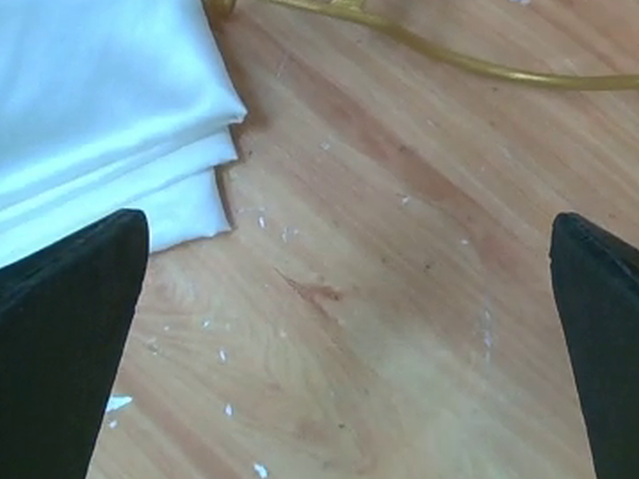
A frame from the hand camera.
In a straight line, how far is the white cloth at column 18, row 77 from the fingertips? Something like 18.9 cm.
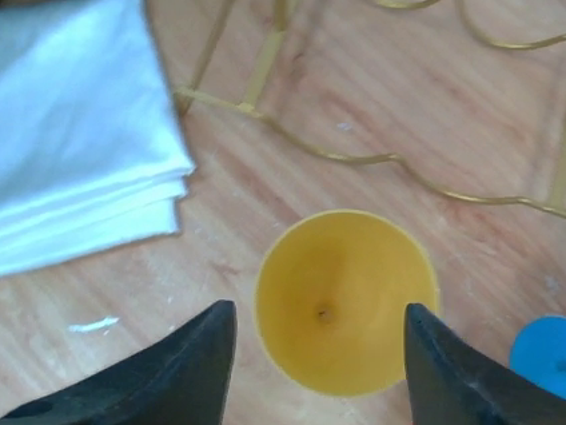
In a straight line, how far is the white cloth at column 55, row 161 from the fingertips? Something like 31.0 cm.
